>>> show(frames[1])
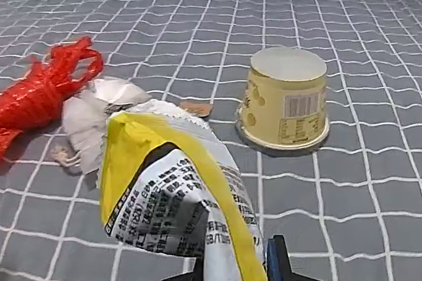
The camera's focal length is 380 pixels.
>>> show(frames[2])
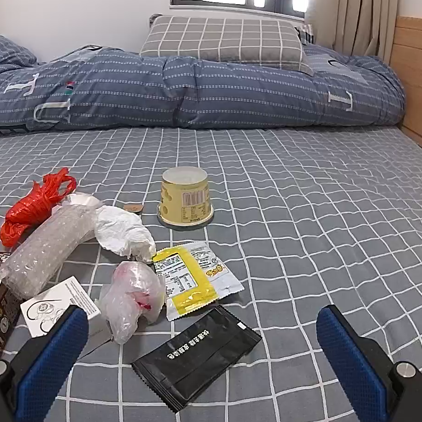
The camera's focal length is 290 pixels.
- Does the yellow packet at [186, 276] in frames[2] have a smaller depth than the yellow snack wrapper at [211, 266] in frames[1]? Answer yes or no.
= no
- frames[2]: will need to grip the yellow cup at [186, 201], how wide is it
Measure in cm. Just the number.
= 6.9
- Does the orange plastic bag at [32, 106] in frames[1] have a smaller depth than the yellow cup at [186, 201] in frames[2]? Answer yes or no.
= yes
